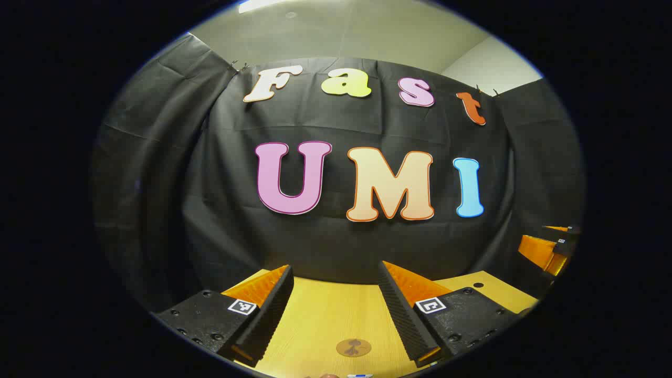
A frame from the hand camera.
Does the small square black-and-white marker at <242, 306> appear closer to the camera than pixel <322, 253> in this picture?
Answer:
yes
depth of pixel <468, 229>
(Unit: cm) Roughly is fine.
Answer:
about 53cm
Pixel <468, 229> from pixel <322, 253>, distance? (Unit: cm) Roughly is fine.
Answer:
about 64cm
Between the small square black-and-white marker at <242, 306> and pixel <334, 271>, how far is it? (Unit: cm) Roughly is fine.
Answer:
about 65cm
